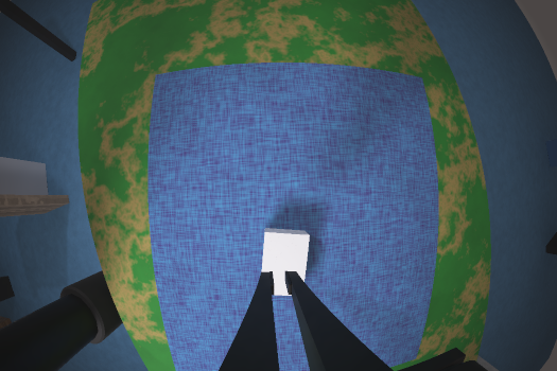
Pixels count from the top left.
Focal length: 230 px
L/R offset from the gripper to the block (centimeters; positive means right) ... +0.9
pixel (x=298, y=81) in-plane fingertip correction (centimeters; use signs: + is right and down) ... +2.7, -18.0
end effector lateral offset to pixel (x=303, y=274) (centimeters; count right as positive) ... +2.6
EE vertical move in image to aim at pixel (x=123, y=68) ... up
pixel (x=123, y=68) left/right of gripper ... left
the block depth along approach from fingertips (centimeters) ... 4.6
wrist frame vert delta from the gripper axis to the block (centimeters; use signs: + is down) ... -0.2
